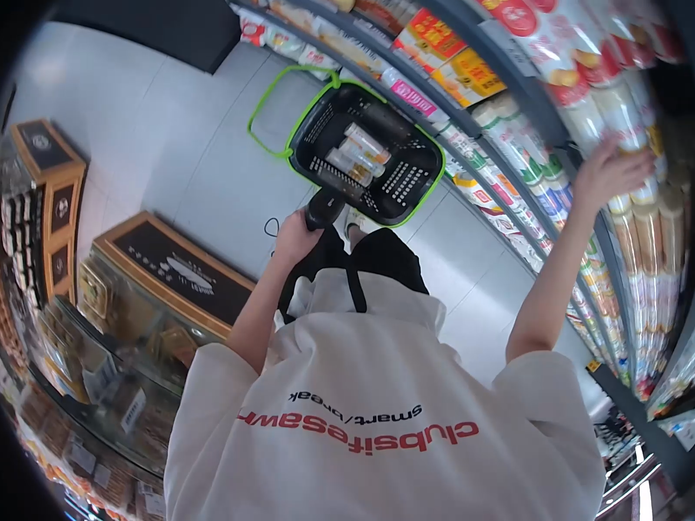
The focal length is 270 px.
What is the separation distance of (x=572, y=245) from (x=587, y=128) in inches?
7.15

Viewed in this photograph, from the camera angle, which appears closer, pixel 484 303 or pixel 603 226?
pixel 603 226

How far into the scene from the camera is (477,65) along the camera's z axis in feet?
1.218

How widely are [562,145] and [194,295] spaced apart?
1.337 m

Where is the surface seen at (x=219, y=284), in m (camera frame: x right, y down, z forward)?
(-0.655, 0.122, 1.233)

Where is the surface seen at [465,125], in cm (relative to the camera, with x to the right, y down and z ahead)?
(29.1, -34.3, 56.1)

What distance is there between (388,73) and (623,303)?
42.35 inches

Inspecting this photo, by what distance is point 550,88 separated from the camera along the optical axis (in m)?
0.224

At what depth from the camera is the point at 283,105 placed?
1.147 metres

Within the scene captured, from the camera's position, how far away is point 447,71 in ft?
1.409

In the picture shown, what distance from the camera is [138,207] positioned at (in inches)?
51.23

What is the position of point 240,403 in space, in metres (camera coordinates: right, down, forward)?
(-0.126, 0.162, 0.254)

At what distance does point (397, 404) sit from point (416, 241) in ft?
4.405

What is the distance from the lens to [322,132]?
1118 mm

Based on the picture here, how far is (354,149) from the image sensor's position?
3.773 feet

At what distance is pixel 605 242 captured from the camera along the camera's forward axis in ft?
1.310

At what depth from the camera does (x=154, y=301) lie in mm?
885

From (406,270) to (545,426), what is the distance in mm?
586

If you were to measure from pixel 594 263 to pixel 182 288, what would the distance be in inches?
66.43
